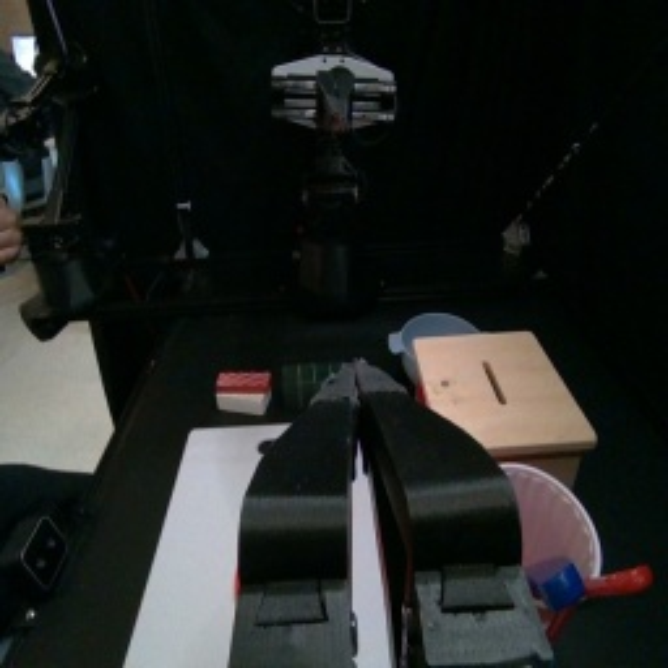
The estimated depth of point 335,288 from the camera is 70 cm.
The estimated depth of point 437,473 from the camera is 8 cm.
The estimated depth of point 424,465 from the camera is 8 cm.
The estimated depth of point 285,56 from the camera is 73 cm.
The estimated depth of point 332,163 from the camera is 63 cm.
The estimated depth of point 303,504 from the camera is 7 cm.
